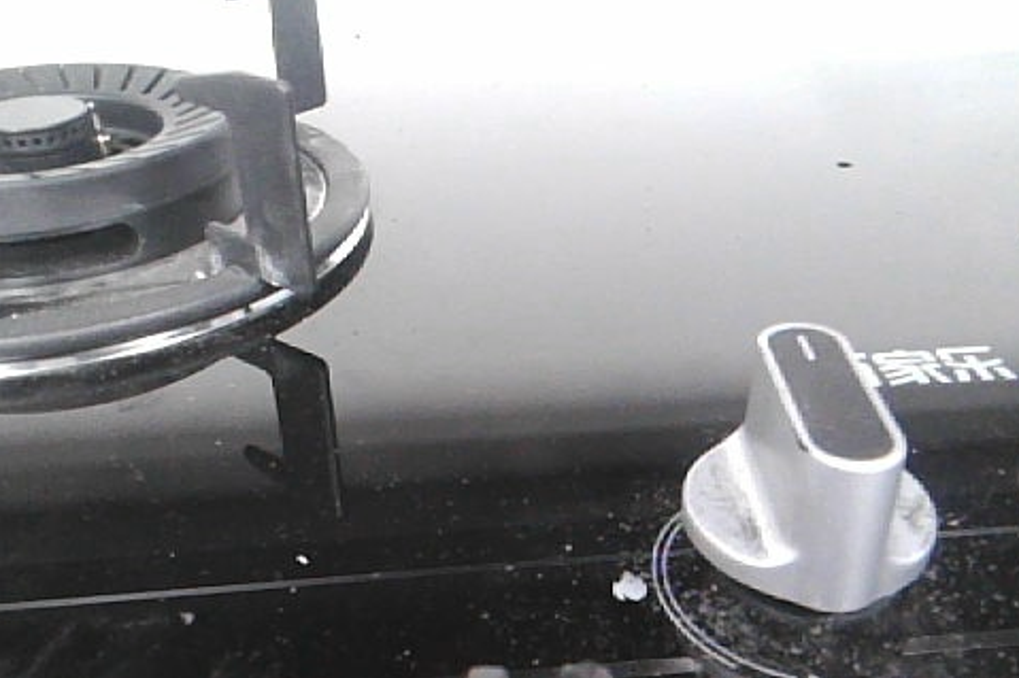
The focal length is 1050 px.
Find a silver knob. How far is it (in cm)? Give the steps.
Pixel: (805, 504)
Edge pixels: (768, 594), (873, 390)
Span in the image = sqrt((873 - 768)^2 + (594 - 390)^2) = 229 px
Actual span ≈ 3.6 cm
Depth = focal length * actual span / span in the image = 1050 * 3.6 / 229 = 16.5 cm
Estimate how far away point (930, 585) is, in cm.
18.6
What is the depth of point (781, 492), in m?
0.166
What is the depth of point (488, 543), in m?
0.196
